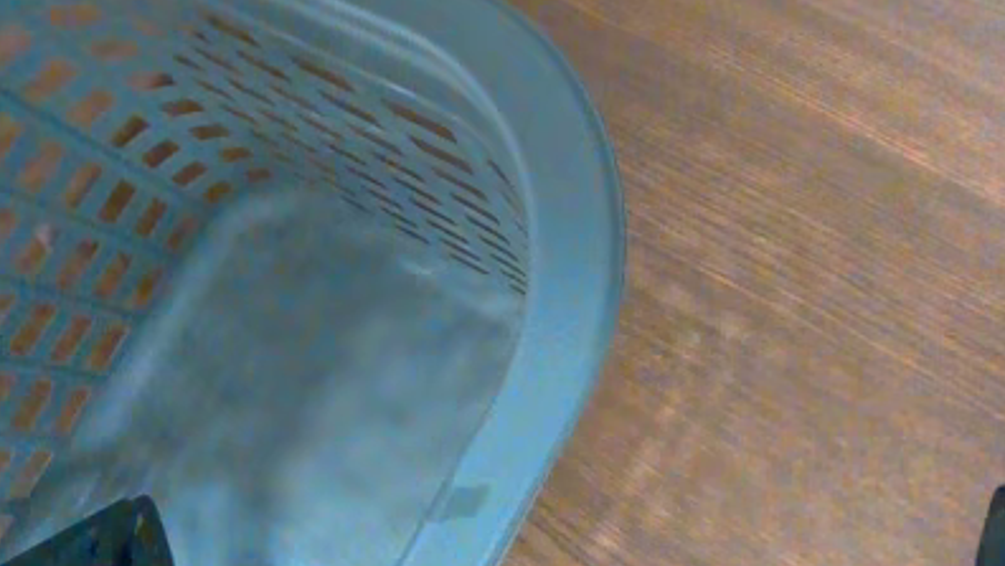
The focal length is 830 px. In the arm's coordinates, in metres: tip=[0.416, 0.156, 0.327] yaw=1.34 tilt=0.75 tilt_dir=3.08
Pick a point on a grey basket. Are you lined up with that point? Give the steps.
Grey basket: at (85, 52)
Spot straight below the gripper: (683, 499)
Error right in the picture ≈ -0.240 m
Error up in the picture ≈ 0.180 m
Picture right, in the arm's axes = (cos(yaw), sin(yaw)) = (cos(1.34), sin(1.34)) = (0.229, 0.973)
Picture up, in the arm's axes = (-sin(yaw), cos(yaw)) = (-0.973, 0.229)
Move = error right * picture right + error up * picture up = -0.240 * (0.229, 0.973) + 0.180 * (-0.973, 0.229) = (-0.230, -0.192) m
Goal = tip + move = (0.416, 0.156) + (-0.230, -0.192) = (0.186, -0.036) m
Length of the move = sqrt((-0.230)^2 + (-0.192)^2) = 0.300 m
Lined up (within 0.02 m)? 0.300 >= 0.02, so no
